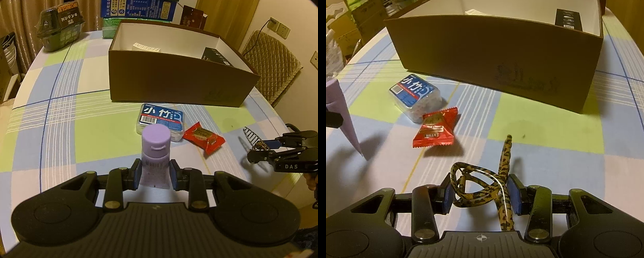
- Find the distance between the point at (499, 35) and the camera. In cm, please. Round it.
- 21 cm
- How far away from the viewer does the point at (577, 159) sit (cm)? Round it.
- 20 cm
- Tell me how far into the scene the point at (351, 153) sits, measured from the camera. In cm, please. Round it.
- 24 cm
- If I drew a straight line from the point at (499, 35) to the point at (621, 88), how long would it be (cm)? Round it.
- 22 cm
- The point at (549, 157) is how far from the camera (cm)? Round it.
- 21 cm
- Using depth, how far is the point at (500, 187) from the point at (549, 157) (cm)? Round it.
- 10 cm
